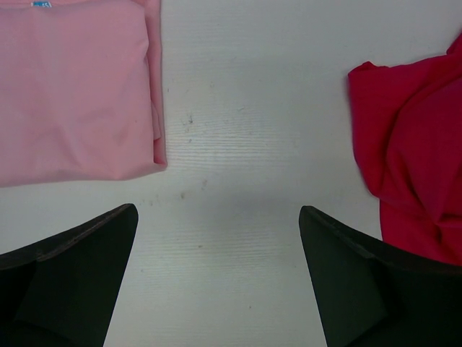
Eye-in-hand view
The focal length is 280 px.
Input: distance left right from fingers to the crimson cloth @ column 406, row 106? Measure in centimeters.
Output: 18.3 cm right.
Input: I need to know whether the pale pink t-shirt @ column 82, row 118 is less than 40 cm from the hand's fingertips.
Output: yes
Input: The crimson cloth — how far ahead of the fingertips along the approach axis? Measure in centimeters.
Output: The crimson cloth: 15.2 cm.
